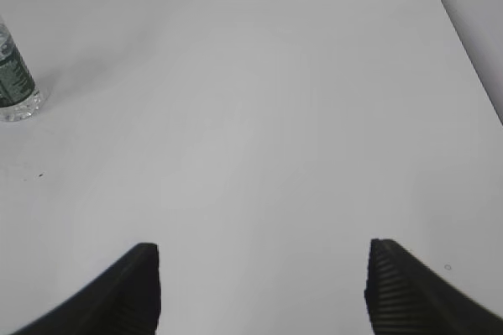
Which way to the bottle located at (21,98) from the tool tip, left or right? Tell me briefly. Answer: Left, I think.
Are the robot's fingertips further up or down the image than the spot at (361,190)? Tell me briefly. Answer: In the image, the robot's fingertips appear further down.
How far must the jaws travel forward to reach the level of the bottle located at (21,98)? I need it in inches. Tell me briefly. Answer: About 13.9 inches.
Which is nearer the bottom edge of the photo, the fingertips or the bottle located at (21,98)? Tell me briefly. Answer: The fingertips are closer to the bottom edge than the bottle located at (21,98).
